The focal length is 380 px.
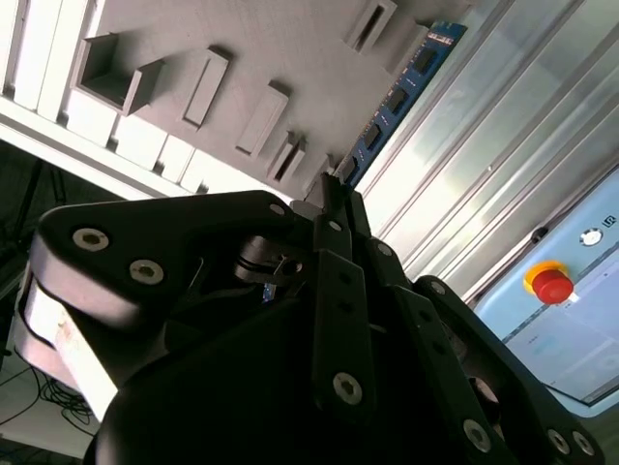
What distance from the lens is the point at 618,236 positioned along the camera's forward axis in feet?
1.024

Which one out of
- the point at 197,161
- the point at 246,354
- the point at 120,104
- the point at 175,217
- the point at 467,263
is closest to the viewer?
the point at 246,354

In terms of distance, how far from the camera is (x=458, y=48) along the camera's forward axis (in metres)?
0.269

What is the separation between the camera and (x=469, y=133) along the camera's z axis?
0.300m

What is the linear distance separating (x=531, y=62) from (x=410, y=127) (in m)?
0.094

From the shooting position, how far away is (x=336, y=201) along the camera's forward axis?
0.147 meters

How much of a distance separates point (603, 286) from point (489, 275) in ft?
0.309

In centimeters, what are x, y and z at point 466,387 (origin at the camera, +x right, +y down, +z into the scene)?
(3.3, 3.3, 8.0)

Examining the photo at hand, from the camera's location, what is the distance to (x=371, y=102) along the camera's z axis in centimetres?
28.3

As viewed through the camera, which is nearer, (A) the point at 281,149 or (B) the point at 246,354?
(B) the point at 246,354

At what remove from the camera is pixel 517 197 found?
0.329m

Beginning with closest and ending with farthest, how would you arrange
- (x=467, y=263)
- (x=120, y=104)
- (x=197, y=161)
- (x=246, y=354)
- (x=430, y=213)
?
(x=246, y=354)
(x=120, y=104)
(x=197, y=161)
(x=430, y=213)
(x=467, y=263)

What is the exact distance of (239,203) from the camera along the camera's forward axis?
109 mm

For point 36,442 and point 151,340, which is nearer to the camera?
point 151,340

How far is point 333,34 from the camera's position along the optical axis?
0.259 m

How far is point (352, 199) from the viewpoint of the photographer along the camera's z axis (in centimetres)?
15.6

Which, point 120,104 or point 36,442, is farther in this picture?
point 36,442

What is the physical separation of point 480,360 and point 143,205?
98 mm

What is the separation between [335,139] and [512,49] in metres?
0.139

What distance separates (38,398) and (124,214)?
6.161 feet

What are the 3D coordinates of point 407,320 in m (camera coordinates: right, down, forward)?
(0.024, 0.022, 0.094)

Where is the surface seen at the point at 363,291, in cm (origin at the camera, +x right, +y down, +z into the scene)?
(1.4, 1.5, 9.6)

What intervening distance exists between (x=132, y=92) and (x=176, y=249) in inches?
8.02
